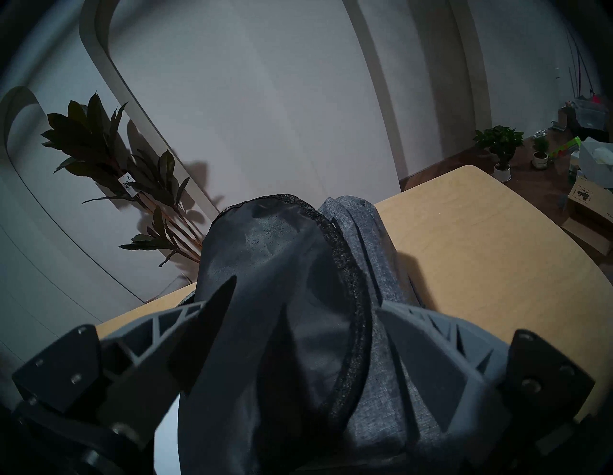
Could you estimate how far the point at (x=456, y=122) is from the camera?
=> Its depth is about 1.571 m.
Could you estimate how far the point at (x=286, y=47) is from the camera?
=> Its depth is about 1.072 m.
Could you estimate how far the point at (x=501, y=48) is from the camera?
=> Its depth is about 1.082 m.
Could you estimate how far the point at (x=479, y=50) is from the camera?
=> Its depth is about 1.117 m.
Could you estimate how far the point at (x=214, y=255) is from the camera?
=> Its depth is about 0.209 m.
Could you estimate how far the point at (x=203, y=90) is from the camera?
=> Its depth is about 1.287 m.
